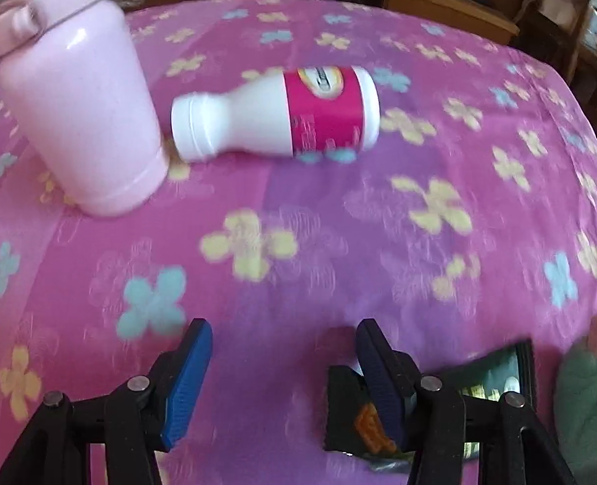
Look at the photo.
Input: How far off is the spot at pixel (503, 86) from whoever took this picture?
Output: That's 26.0 centimetres.
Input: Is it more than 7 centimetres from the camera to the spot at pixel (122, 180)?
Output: Yes
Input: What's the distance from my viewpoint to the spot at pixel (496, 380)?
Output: Around 10.8 centimetres.
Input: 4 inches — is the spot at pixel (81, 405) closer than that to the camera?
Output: Yes
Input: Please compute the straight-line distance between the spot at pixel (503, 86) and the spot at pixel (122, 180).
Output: approx 38.7 centimetres
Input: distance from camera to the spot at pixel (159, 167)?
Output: The depth is 15.2 centimetres.
